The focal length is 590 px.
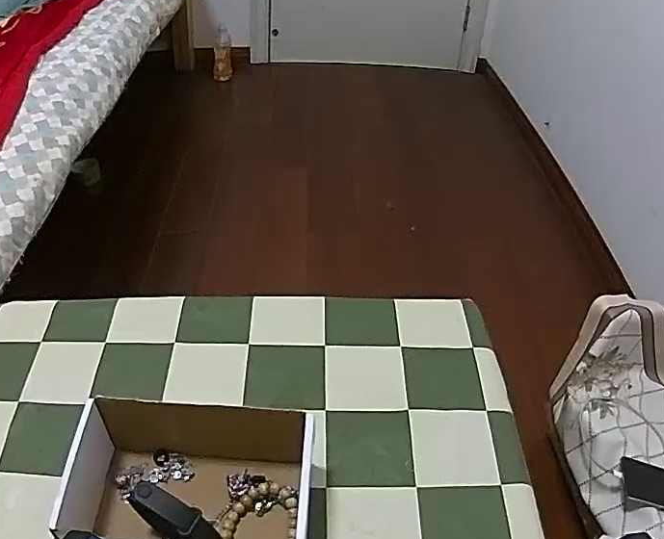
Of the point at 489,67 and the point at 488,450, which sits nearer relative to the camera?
the point at 488,450

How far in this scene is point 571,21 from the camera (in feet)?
5.133

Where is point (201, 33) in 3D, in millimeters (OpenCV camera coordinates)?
(-533, -988, 2282)

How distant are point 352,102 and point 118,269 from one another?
1.135m

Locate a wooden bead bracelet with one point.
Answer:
[248,504]

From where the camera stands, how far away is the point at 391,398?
1.784 feet

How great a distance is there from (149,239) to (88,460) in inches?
42.87

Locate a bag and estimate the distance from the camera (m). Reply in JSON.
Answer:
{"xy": [641, 425], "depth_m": 0.822}

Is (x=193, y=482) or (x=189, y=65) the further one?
(x=189, y=65)

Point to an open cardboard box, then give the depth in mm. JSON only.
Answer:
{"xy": [205, 423], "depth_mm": 454}

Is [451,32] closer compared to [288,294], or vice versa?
[288,294]

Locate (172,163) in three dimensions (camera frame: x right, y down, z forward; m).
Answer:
(-0.477, -0.330, 1.738)

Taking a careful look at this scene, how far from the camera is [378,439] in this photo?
50.8 centimetres

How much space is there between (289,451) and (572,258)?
123.6 cm

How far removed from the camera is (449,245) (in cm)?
148.4

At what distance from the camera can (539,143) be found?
1.833 metres

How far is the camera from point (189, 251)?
4.659 ft

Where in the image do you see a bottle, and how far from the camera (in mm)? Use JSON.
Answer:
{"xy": [221, 55], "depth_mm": 2231}

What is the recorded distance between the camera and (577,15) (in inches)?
59.35

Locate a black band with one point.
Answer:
[172, 518]

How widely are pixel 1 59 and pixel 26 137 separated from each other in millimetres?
445

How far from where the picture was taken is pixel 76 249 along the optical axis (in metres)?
1.413
